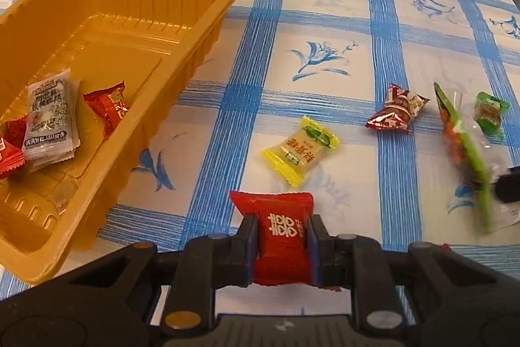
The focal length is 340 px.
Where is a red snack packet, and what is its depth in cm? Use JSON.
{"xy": [284, 215], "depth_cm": 14.6}
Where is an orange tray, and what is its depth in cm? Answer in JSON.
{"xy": [135, 19], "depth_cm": 30.6}
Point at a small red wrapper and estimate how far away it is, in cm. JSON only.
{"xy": [402, 106], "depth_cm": 23.2}
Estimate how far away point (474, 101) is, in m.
0.262
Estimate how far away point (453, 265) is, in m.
0.078
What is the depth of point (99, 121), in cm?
23.0
